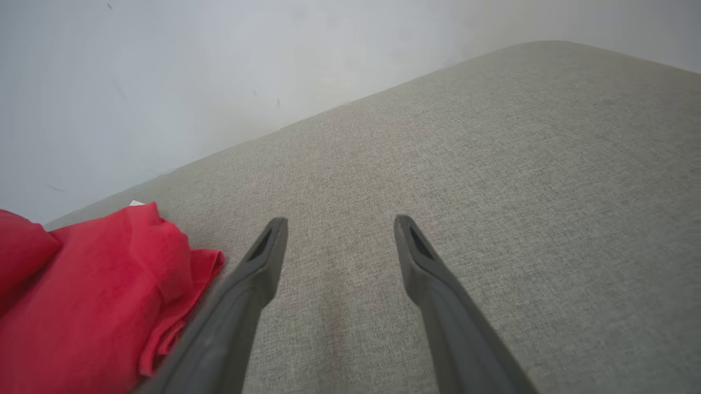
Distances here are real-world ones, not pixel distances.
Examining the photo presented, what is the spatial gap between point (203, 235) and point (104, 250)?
0.069 m

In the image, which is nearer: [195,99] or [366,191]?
[366,191]

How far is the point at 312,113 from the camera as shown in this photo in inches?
21.06

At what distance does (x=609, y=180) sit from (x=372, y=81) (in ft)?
1.419

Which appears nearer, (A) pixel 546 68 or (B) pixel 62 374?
(B) pixel 62 374

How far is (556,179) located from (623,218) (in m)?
0.039

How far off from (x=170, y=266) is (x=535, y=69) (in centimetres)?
36.9

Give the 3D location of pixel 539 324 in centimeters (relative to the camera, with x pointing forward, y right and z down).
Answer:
(11.1, 7.9, 5.4)

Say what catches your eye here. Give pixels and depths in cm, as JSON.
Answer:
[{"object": "garment", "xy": [82, 301], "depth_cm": 14.0}]

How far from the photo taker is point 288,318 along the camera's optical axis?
0.487ft

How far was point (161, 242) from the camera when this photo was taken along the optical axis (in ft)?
0.491

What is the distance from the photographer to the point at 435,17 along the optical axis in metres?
0.459

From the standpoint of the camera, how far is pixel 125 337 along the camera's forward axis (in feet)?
0.425

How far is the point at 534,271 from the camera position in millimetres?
126

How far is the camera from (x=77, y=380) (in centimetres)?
12.1

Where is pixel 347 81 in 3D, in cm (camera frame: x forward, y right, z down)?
(50.6, -0.6, -21.6)

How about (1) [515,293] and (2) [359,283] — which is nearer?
(1) [515,293]

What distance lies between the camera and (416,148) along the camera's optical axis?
0.223m
